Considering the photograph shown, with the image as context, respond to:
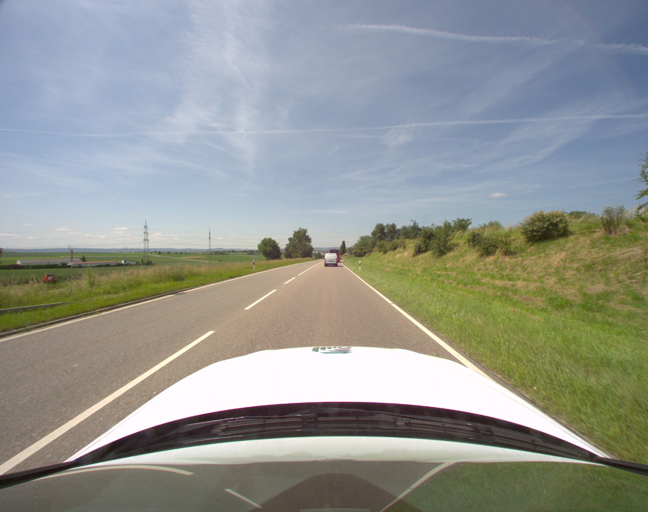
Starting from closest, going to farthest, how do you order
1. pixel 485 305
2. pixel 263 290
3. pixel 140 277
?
pixel 485 305
pixel 263 290
pixel 140 277

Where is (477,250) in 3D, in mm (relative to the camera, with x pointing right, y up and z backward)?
(9388, 251, -15326)

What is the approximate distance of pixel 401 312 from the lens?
631cm

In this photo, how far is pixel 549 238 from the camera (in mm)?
10925

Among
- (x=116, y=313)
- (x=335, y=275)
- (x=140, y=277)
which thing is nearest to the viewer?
(x=116, y=313)

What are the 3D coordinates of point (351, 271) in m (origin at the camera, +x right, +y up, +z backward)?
(2.18, -1.61, -23.09)

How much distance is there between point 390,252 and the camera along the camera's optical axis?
37.0m

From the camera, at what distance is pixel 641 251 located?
6858 mm

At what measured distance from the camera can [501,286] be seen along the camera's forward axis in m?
9.44

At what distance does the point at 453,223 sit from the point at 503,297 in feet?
236

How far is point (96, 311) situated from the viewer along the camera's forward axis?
21.9 feet

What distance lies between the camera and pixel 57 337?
4.70 m

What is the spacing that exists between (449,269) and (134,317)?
15.1 m

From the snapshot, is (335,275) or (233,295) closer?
(233,295)

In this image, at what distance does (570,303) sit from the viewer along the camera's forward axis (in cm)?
663

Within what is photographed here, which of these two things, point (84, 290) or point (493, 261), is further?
point (493, 261)

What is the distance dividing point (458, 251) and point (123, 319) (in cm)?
1851

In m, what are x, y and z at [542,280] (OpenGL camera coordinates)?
(7.35, -0.87, -8.33)

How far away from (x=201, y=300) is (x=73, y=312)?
303 centimetres

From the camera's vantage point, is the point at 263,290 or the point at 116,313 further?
the point at 263,290

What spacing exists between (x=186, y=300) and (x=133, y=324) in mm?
2928

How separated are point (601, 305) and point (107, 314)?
12550mm

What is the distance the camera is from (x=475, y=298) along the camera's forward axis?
287 inches
